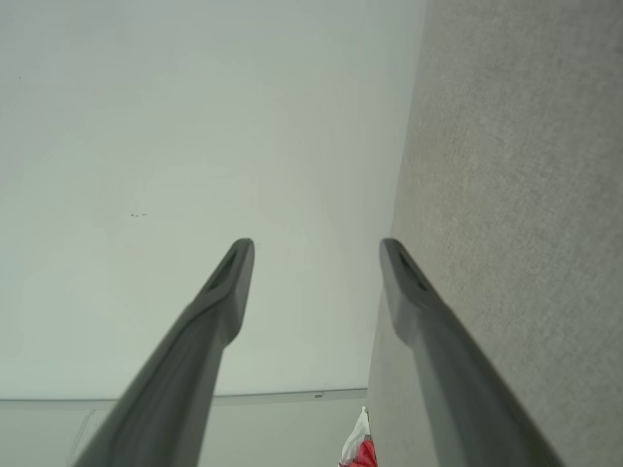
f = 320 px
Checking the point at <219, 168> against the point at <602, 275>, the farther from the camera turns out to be the point at <219, 168>.
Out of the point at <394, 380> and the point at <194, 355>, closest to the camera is the point at <194, 355>.
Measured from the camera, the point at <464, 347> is 2.6 in away.
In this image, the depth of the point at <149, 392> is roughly 2.4 in.
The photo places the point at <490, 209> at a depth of 8.0 in.
